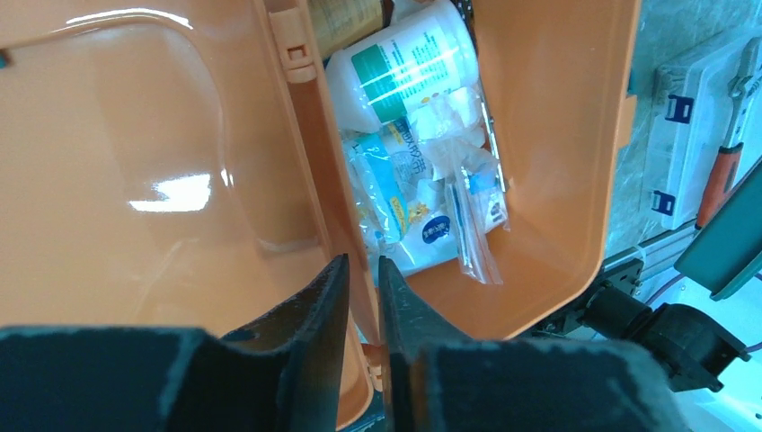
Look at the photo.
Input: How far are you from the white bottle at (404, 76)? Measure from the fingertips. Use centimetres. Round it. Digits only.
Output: 10
